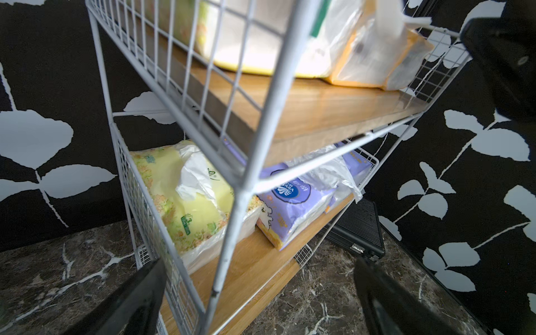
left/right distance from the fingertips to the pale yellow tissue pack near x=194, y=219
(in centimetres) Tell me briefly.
Best guess: 5.6 cm left.
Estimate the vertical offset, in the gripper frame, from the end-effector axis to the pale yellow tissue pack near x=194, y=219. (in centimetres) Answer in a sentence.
Go 2.0 cm down.
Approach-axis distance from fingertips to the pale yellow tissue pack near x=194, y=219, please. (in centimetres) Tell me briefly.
5.6 cm.
